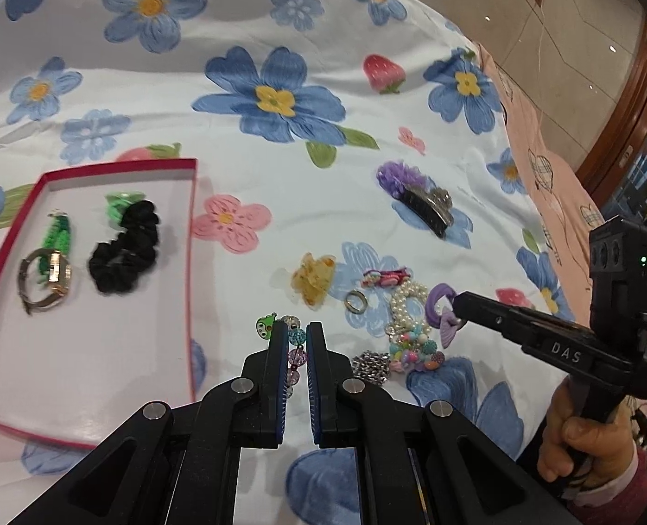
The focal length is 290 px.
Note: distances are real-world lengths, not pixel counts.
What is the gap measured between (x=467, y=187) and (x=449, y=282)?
380 millimetres

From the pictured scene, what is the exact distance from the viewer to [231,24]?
1.163 feet

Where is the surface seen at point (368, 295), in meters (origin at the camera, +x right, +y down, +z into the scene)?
(0.045, 0.032, 0.281)

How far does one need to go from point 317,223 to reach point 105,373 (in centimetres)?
25.3

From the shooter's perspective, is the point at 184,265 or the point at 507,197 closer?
the point at 184,265

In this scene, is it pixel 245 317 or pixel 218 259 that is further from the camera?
pixel 218 259

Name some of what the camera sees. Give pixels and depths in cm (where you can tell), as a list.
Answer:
- ring (356, 301)
- flowered bedsheet (261, 22): 37.9 cm
- red tray (77, 277): 18.4 cm
- black scrunchie (129, 249): 20.3 cm
- wristwatch (47, 278)

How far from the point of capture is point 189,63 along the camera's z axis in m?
0.359

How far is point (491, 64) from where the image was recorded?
615mm

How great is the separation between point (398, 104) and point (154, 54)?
52.8 centimetres

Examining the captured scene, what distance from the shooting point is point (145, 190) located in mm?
268

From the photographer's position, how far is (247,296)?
234mm

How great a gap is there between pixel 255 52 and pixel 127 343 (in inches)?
20.03

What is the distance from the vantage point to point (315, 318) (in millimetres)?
243

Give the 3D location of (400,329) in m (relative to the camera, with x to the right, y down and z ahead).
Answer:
(0.074, 0.064, 0.262)

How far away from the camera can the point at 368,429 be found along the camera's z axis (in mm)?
62

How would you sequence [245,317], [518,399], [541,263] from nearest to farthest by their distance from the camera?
[245,317], [518,399], [541,263]

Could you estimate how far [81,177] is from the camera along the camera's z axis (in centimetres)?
23.6
